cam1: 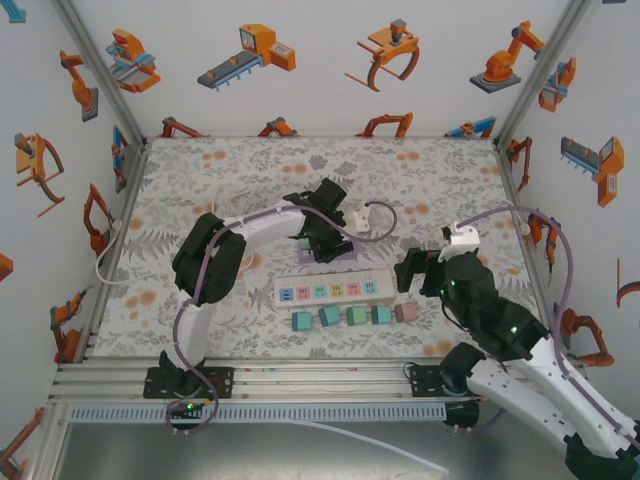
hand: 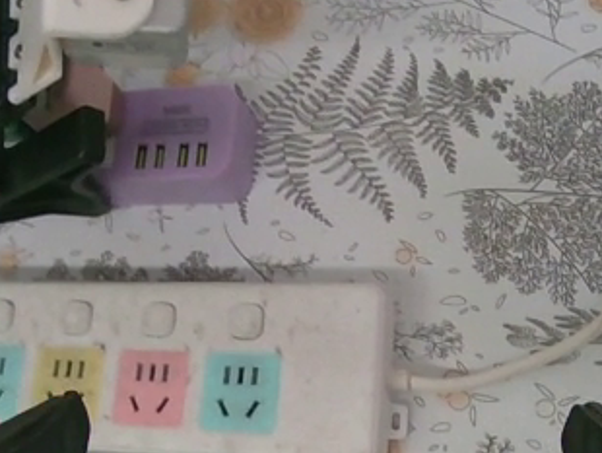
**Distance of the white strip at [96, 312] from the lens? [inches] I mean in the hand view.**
14.0 inches

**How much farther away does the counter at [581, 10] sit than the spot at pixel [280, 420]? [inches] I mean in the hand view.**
2.5 inches

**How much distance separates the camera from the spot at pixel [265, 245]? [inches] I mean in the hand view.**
14.9 inches

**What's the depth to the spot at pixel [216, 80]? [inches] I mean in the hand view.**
16.5 inches

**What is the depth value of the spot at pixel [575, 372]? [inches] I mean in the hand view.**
12.6 inches

